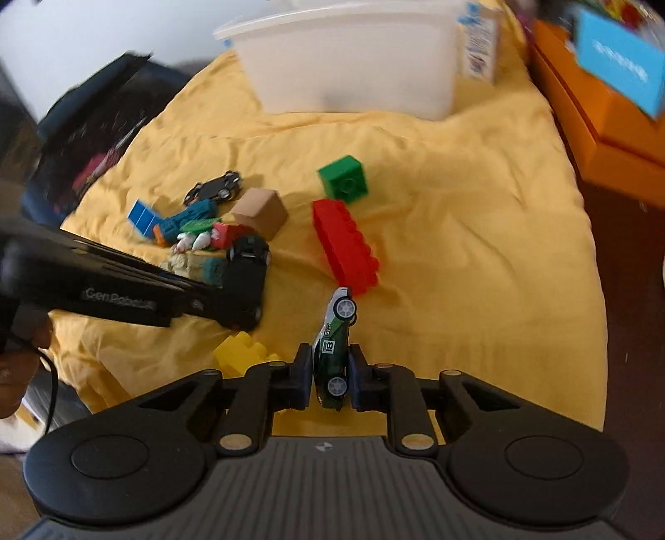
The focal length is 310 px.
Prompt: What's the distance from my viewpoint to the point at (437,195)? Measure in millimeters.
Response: About 213 mm.

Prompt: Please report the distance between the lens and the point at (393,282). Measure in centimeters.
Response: It's 19 cm away.

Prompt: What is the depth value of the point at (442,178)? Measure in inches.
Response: That's 9 in.

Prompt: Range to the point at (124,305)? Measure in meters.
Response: I'd say 0.12 m.

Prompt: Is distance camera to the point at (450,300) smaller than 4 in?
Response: No

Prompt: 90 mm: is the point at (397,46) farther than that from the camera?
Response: Yes

